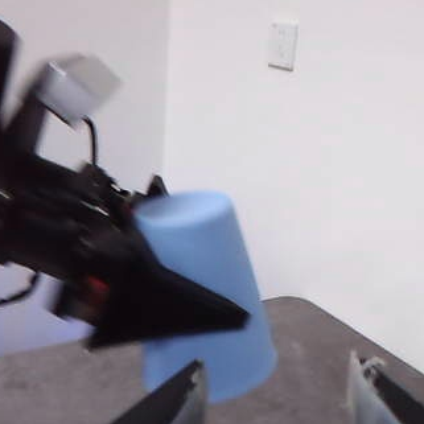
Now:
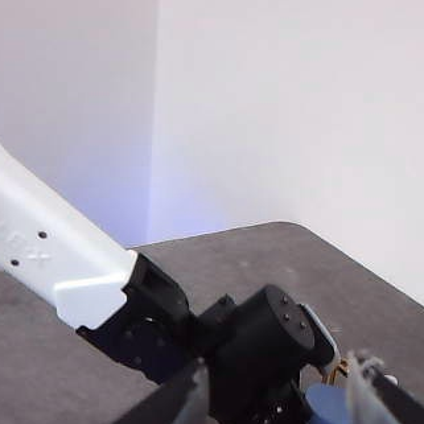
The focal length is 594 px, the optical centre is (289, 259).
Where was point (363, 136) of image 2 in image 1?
[365, 213]
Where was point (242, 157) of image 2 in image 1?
[247, 235]
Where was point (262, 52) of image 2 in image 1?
[265, 136]
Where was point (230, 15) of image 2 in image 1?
[234, 102]
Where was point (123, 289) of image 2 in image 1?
moved
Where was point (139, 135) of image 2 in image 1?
hidden
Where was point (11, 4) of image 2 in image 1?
hidden
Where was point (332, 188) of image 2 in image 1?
[336, 263]
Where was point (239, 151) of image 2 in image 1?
[245, 228]
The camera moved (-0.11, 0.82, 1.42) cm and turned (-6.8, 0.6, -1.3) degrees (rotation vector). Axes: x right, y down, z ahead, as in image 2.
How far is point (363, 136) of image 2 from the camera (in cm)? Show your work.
Match in image 1: (365, 213)
Lens distortion: small
Without the rotation = (365, 213) rotated by (6.8, -0.6, 1.3) degrees = (362, 143)
Shift in y = 143 − 136 = 7 px, too small to triangulate
Estimated depth ≈ 103.4 cm
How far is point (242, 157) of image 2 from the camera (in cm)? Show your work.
Match in image 1: (247, 235)
Lens distortion: small
Without the rotation = (247, 235) rotated by (6.8, -0.6, 1.3) degrees = (242, 163)
Shift in y = 163 − 157 = 6 px, too small to triangulate
Estimated depth ≈ 130.2 cm
